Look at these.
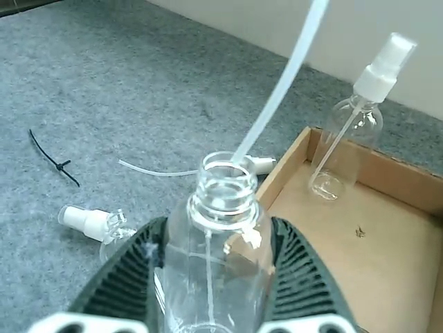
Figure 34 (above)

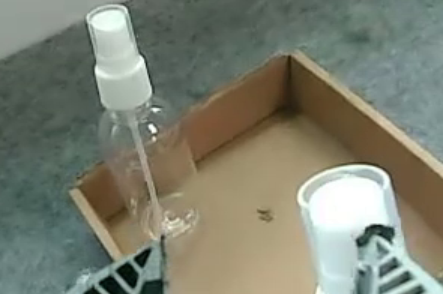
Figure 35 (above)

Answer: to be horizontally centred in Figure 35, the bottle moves right.
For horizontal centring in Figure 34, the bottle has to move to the left.
